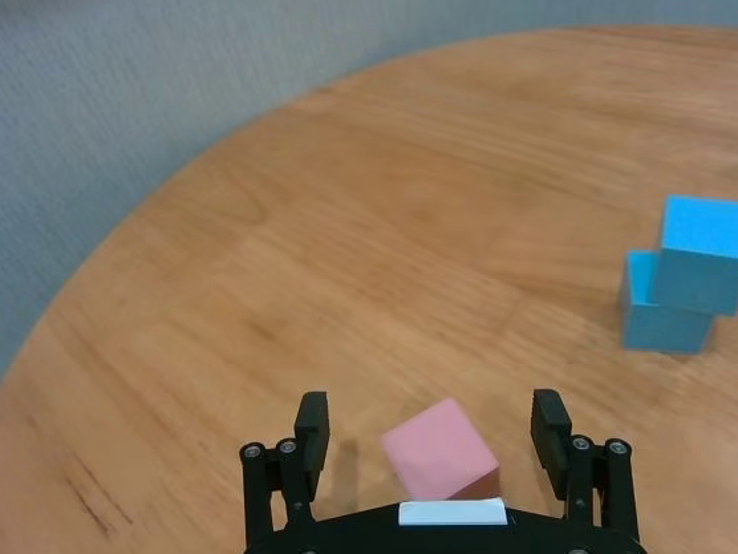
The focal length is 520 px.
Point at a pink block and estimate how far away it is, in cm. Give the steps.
Location: (440, 451)
Edges: (404, 485), (484, 441)
Apparent size = sqrt((484 - 404)**2 + (485 - 441)**2) = 91 px
Actual size ~ 3.0 cm
Distance from the camera = focal length * actual size / apparent size = 520 * 3.0 / 91 = 17.1 cm
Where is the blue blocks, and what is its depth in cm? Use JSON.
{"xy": [690, 273], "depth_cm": 18.3}
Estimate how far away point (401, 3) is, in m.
0.451
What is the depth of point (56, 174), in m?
0.363
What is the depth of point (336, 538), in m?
0.098
